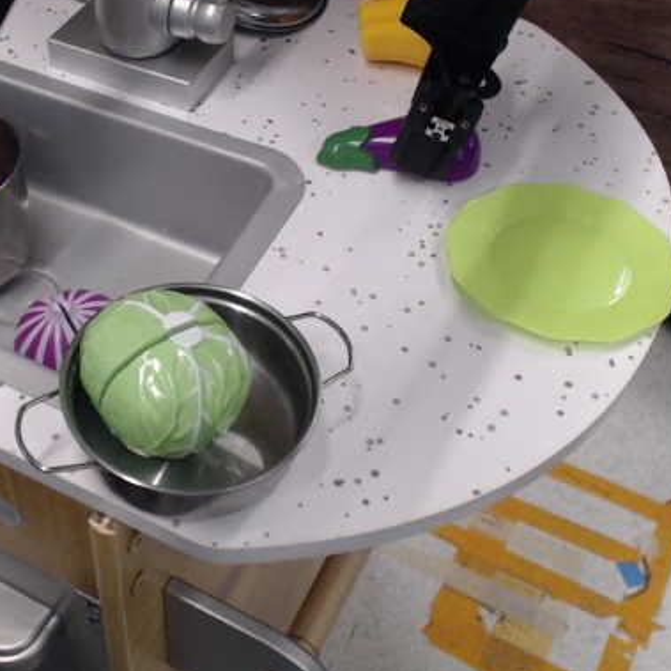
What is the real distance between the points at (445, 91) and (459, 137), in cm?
2.4
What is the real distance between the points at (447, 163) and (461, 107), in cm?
3.4
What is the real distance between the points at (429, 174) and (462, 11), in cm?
8.0
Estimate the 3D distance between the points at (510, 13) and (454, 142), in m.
0.061
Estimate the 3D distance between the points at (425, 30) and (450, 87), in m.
0.030
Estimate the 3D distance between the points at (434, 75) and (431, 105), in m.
0.076
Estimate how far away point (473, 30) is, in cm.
48.3
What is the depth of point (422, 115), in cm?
48.8
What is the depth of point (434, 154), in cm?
51.0
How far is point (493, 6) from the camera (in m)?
0.473
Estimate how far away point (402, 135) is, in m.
0.502
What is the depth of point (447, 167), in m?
0.506
